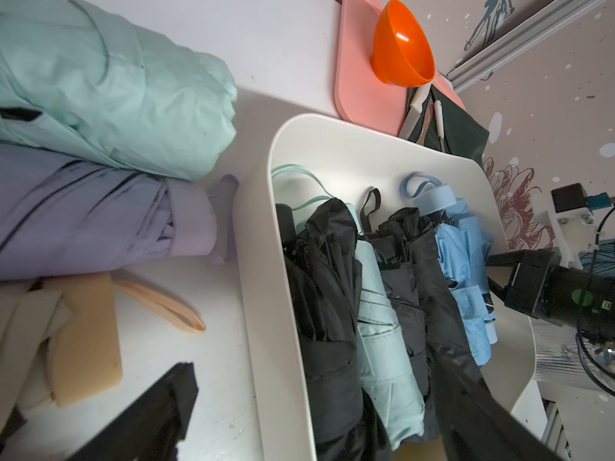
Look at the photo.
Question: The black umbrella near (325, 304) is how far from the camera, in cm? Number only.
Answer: 14.1

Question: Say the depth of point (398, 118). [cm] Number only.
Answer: 39.7

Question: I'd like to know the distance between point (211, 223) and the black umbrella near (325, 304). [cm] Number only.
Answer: 7.7

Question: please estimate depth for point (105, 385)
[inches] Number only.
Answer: 4.9

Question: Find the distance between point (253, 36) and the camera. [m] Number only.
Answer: 0.257

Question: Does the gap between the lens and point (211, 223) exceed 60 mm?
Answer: yes

